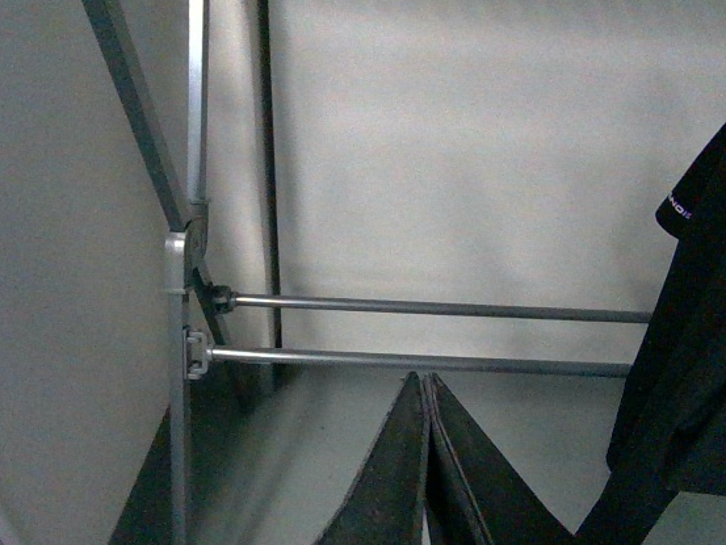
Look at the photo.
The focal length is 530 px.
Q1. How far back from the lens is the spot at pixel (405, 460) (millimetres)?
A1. 74

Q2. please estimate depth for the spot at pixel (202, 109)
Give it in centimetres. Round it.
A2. 92

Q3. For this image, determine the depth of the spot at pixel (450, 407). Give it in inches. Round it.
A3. 3

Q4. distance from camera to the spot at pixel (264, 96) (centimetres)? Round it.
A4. 127

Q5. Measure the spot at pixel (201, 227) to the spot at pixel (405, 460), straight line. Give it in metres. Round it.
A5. 0.93

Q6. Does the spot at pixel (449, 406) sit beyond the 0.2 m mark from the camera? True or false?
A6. False

